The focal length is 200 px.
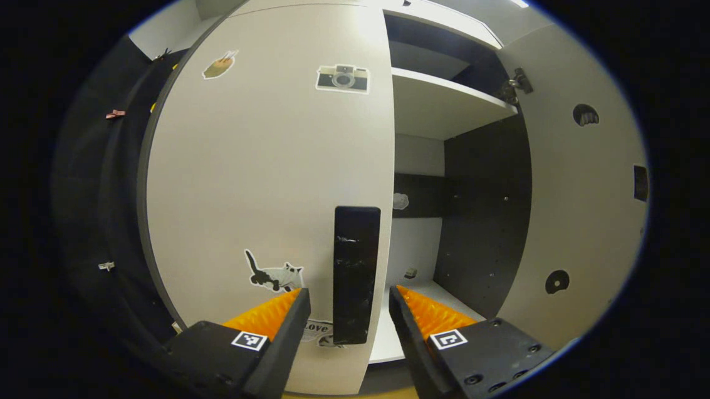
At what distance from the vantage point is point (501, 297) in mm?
252

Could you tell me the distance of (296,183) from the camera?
0.504 ft

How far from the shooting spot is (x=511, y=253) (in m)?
0.258

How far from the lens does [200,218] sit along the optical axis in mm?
141

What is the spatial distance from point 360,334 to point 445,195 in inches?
18.31

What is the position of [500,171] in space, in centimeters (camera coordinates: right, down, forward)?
(26.9, -5.5, 29.6)

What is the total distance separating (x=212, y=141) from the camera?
0.140 m

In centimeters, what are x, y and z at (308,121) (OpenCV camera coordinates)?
(-3.9, -7.5, 15.3)

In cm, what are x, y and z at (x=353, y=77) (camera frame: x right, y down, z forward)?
(0.0, -13.1, 15.8)

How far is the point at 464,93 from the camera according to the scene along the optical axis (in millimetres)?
227

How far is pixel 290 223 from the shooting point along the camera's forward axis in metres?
0.154

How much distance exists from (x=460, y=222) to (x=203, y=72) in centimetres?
56.1

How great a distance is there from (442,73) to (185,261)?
0.610 metres

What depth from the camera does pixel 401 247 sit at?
0.523m

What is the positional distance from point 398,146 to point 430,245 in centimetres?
32.1

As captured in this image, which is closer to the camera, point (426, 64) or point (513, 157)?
point (513, 157)

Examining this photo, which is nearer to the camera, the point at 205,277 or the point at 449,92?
the point at 205,277

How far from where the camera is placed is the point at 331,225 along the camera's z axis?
0.159 m

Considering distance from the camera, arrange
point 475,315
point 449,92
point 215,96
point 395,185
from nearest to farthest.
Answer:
point 215,96 < point 449,92 < point 475,315 < point 395,185

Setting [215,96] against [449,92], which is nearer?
[215,96]

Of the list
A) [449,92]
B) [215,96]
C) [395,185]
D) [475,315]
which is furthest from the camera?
[395,185]

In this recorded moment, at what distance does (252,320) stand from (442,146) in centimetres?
58.5

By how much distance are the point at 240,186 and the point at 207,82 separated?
142 mm
